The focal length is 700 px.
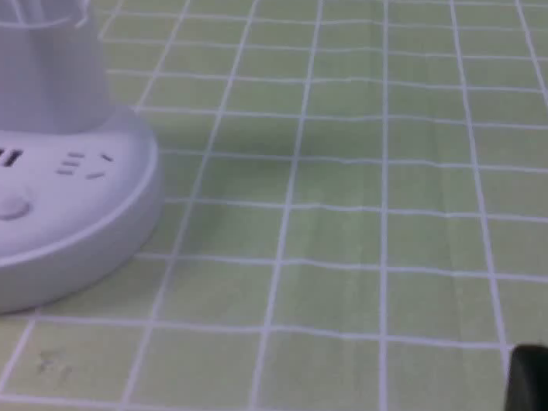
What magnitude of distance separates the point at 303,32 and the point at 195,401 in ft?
0.98

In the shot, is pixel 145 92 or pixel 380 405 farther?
pixel 145 92

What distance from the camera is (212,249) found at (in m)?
0.33

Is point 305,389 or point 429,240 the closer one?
point 305,389

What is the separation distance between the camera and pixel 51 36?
314 mm

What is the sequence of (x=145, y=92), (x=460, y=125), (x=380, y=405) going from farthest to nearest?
(x=145, y=92) > (x=460, y=125) > (x=380, y=405)

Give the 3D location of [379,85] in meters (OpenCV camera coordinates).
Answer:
(0.065, -0.075, 0.433)

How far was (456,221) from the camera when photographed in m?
0.34

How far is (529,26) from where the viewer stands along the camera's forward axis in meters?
0.49

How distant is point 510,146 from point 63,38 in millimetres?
234

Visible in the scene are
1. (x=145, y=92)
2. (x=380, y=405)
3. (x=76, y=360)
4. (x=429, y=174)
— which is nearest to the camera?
(x=380, y=405)

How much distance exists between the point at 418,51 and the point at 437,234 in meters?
0.18

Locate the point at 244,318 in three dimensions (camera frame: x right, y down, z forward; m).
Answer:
(-0.012, 0.047, 0.296)

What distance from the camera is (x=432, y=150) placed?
0.38 meters

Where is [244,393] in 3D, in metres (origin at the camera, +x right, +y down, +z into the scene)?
(-0.011, 0.071, 0.268)

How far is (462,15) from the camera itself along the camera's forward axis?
1.649ft

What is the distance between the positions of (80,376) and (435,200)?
0.18m

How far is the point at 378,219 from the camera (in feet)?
1.11

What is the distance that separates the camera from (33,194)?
31.3 cm

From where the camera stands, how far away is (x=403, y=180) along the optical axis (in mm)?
361

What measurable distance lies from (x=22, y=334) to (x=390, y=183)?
18.4cm

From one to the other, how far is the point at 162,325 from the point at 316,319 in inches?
2.50
